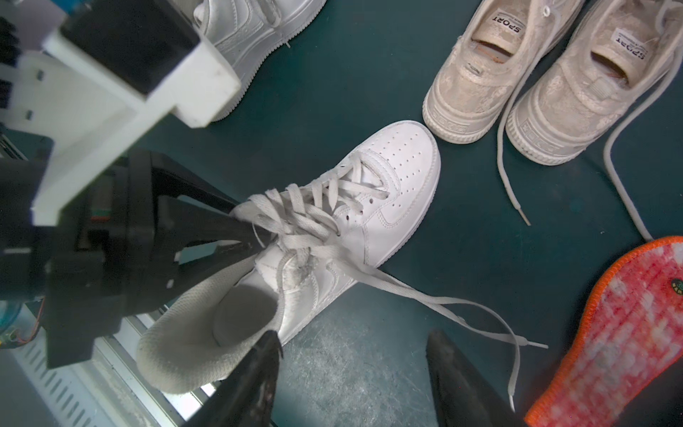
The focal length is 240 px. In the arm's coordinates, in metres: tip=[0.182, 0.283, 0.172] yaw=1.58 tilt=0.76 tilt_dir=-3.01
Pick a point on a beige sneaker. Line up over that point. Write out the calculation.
Beige sneaker: at (617, 57)
Going straight down, the gripper lands at: (363, 310)
Offset right in the picture ≈ 0.229 m
Offset up in the picture ≈ 0.203 m
Picture right, in the arm's axes = (cos(yaw), sin(yaw)) = (cos(1.58), sin(1.58)) = (-0.009, 1.000)
Picture up, in the arm's axes = (-sin(yaw), cos(yaw)) = (-1.000, -0.009)
Move = offset right · picture right + offset up · picture up = 0.229 · (-0.009, 1.000) + 0.203 · (-1.000, -0.009) = (-0.205, 0.227) m
New position = tip + move = (0.182, 0.283) + (-0.205, 0.227) = (-0.023, 0.510) m
Length of the move = √((-0.205)² + 0.227²) = 0.306 m
Already lined up (within 0.02 m)? 0.306 ≥ 0.02, so no
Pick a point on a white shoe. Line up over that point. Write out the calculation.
White shoe: at (511, 31)
Going straight down, the gripper lands at: (363, 310)
Offset right in the picture ≈ 0.149 m
Offset up in the picture ≈ 0.243 m
Picture right, in the arm's axes = (cos(yaw), sin(yaw)) = (cos(1.58), sin(1.58)) = (-0.009, 1.000)
Picture up, in the arm's axes = (-sin(yaw), cos(yaw)) = (-1.000, -0.009)
Move = offset right · picture right + offset up · picture up = 0.149 · (-0.009, 1.000) + 0.243 · (-1.000, -0.009) = (-0.244, 0.147) m
New position = tip + move = (0.182, 0.283) + (-0.244, 0.147) = (-0.062, 0.430) m
Length of the move = √((-0.244)² + 0.147²) = 0.285 m
Already lined up (within 0.02 m)? 0.285 ≥ 0.02, so no
